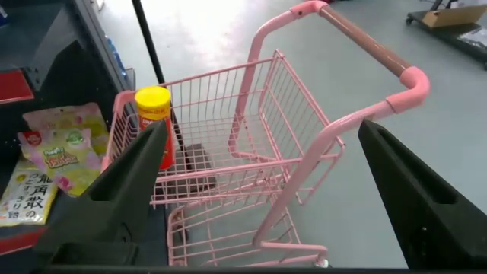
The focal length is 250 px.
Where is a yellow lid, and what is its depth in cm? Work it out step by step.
Pixel: (153, 96)
Edges: (135, 97), (170, 97)
Size in pixels = 170 - 135 = 35 px
Real size ~ 6.9 cm
Distance from the camera = focal length * real size / size in pixels = 250 * 6.9 / 35 = 49.3 cm
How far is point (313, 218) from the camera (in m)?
1.146
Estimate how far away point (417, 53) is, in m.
2.182
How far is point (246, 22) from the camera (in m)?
2.629
